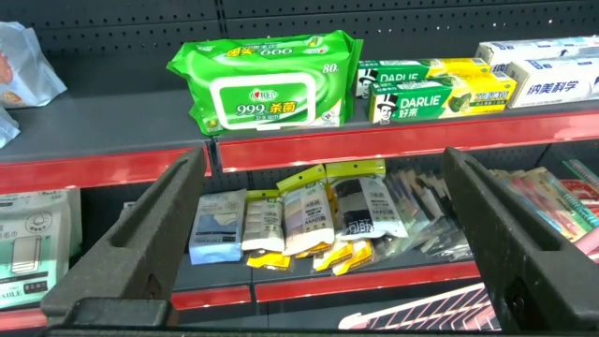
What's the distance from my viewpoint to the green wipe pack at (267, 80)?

34.6 cm

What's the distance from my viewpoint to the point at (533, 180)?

94.2 cm

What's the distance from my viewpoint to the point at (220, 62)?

34.3 cm

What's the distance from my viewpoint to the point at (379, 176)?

90.2 cm

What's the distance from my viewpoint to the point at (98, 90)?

50.1 cm

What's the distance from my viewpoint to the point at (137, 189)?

85.2 cm

